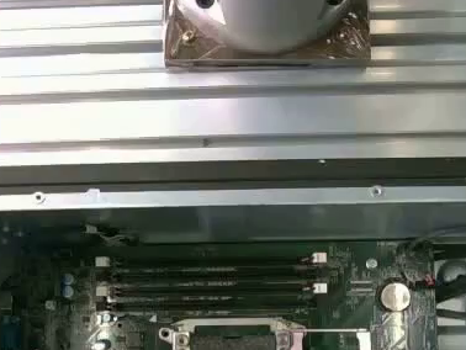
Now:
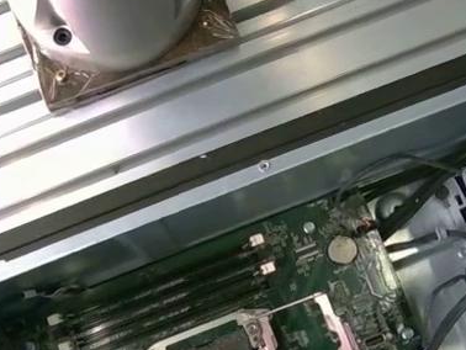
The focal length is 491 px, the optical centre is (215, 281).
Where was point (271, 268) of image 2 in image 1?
[324, 289]
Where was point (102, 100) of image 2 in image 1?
[218, 73]
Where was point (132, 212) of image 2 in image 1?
[235, 189]
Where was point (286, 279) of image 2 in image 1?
[332, 304]
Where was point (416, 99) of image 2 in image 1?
out of view
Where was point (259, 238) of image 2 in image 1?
[322, 257]
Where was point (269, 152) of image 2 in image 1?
[385, 180]
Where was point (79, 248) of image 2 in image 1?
[173, 204]
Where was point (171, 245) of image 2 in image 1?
[238, 233]
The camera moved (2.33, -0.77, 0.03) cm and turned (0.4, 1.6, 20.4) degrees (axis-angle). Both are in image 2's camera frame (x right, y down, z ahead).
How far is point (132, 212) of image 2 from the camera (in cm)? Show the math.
Same point in image 1: (235, 189)
Lens distortion: small
Without the rotation = (235, 189) rotated by (-0.4, -1.6, -20.4) degrees = (189, 194)
Shift in x = 189 − 132 = 57 px
Pixels from centre = 189 − 215 = -26 px
Depth = (focal length × move right − pixels from centre × move ahead) ÷ shift = (491 × 2.33 − (-26) × 0.03) ÷ 57 = (1144.03 − (-0.78)) ÷ 57 = 1144.81 ÷ 57 = 20.1 cm
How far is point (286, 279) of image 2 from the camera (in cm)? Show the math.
Same point in image 1: (332, 304)
Lens distortion: small
Without the rotation = (332, 304) rotated by (-0.4, -1.6, -20.4) degrees = (319, 268)
Shift in x = 319 − 286 = 33 px
Pixels from centre = 319 − 215 = 104 px
Depth = (focal length × move right − pixels from centre × move ahead) ÷ shift = (491 × 2.33 − 104 × 0.03) ÷ 33 = (1144.03 − 3.12) ÷ 33 = 1140.91 ÷ 33 = 34.6 cm
